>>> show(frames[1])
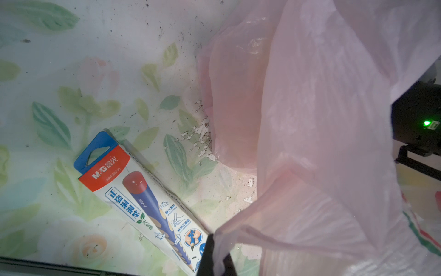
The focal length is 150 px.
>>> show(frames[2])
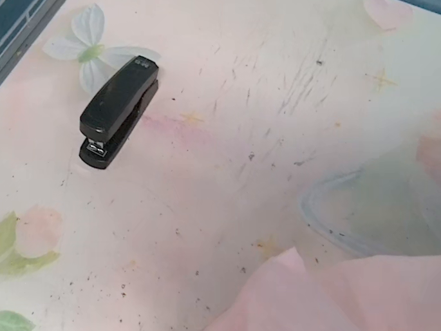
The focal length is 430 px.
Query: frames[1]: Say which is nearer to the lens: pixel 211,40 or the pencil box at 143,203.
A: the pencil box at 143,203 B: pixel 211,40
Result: A
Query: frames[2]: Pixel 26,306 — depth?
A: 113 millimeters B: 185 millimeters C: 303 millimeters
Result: C
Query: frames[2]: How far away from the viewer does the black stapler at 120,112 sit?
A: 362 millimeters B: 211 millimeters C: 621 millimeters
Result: A
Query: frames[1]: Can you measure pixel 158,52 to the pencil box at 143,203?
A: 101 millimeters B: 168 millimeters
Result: B
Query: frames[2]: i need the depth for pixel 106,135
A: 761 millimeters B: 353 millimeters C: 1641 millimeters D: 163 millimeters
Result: B
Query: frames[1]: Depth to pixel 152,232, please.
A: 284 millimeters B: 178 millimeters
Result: B
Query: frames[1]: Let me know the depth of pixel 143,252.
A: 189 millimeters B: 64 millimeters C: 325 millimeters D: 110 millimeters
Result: A
